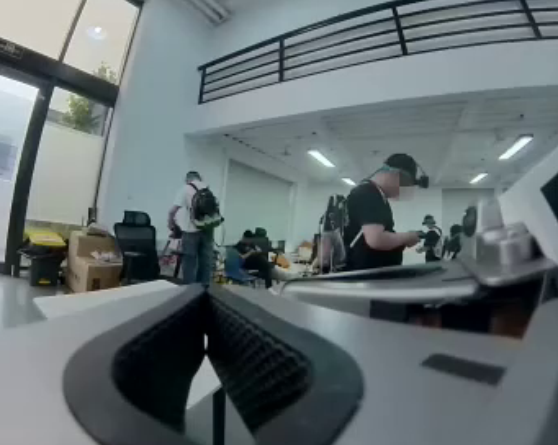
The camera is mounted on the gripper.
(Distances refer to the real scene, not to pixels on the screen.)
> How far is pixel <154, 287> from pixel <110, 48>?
355.7 cm
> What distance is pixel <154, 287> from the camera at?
114.2 cm
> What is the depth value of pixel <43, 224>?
213.5 cm
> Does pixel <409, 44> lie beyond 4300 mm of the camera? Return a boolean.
False
